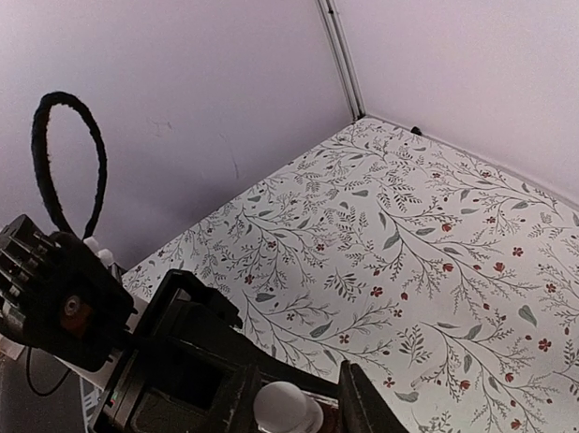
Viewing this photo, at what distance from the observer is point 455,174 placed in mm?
515

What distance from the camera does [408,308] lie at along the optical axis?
1.242ft

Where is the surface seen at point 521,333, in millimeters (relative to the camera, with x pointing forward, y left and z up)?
(291, -274, -139)

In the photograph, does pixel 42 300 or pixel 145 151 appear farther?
pixel 145 151

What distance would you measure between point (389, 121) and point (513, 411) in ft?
2.212

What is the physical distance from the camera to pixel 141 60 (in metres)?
0.523

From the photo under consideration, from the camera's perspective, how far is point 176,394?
12.1 cm

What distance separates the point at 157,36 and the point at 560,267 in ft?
2.542

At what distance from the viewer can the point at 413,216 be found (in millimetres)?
485

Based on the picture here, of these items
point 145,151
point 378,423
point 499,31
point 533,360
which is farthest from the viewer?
point 145,151

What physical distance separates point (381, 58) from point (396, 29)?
0.315ft

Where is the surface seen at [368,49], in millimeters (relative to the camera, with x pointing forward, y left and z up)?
(635, -177, 376)

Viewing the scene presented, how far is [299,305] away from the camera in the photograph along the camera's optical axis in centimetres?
44.3

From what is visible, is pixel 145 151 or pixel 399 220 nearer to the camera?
pixel 399 220

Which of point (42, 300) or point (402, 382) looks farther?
point (402, 382)

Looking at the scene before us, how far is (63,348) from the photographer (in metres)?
0.077

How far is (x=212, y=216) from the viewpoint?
678 mm

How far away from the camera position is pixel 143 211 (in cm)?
66.9

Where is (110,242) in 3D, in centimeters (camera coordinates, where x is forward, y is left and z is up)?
(65.7, 41.4, -6.1)

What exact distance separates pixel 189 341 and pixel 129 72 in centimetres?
58.4

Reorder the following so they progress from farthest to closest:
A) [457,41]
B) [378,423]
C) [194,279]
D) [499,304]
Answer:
[457,41], [499,304], [194,279], [378,423]

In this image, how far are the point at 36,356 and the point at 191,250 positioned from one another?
487 mm

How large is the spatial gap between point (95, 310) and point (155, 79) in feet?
1.936
